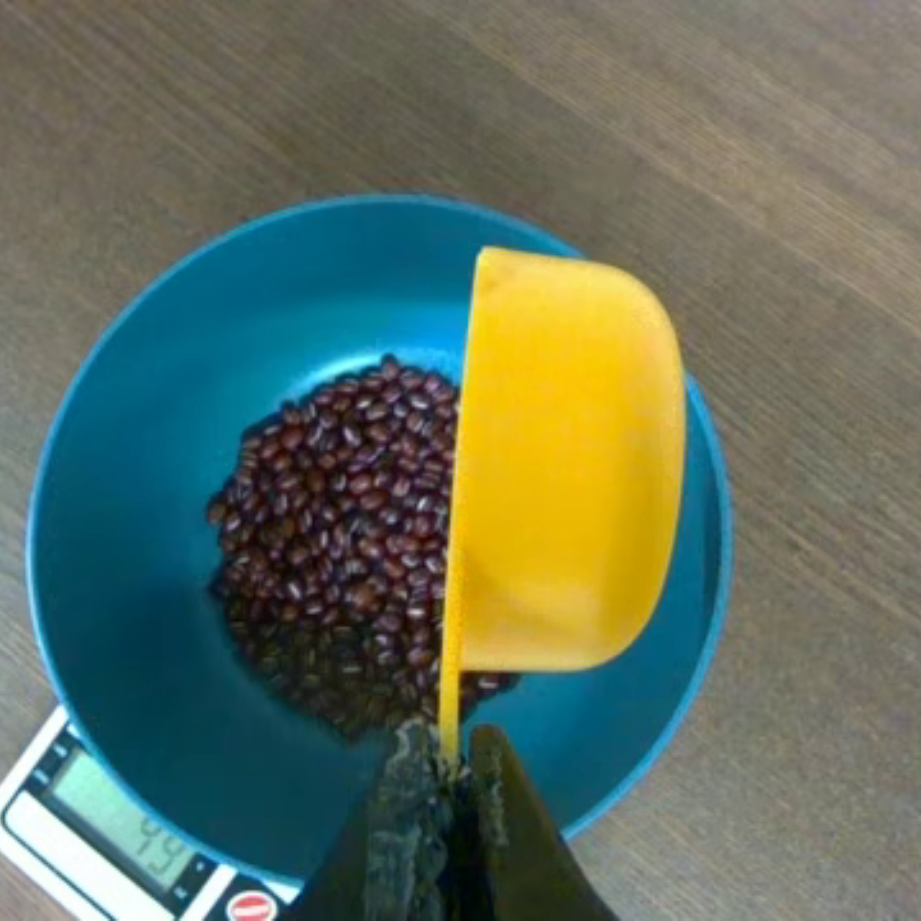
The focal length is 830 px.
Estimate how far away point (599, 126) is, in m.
0.332
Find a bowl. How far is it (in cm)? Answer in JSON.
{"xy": [328, 285], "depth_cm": 24.1}
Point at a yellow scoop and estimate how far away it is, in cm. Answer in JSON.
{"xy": [566, 477], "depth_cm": 10.2}
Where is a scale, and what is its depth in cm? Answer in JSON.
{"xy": [113, 865], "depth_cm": 26.3}
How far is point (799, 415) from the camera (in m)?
0.308
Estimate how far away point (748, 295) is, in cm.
31.7
